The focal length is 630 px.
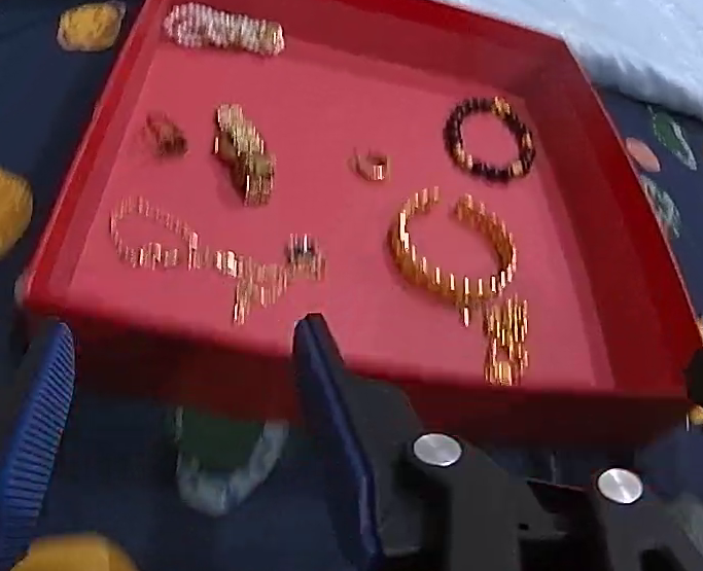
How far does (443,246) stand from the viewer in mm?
281

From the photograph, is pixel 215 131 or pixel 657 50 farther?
pixel 657 50

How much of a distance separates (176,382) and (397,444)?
108mm

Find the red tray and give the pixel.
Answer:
[76, 257]

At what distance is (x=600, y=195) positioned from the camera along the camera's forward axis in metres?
0.30

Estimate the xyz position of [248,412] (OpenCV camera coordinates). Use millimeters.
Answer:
(-31, 40, 197)

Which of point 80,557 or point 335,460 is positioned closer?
point 335,460

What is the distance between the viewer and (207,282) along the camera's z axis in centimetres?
23.0

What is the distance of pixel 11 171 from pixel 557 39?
314 mm

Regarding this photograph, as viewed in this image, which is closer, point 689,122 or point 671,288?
point 671,288

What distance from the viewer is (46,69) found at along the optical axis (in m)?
0.27

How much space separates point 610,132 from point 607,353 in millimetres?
111

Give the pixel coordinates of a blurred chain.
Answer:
(180, 254)

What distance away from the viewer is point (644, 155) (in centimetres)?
40.5

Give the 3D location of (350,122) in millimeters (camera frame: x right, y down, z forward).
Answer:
(1, -82, 315)

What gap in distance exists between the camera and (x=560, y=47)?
1.163ft

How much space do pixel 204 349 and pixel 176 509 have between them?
0.175 feet

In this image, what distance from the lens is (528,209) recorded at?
31.8cm

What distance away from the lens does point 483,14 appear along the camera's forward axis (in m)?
0.34
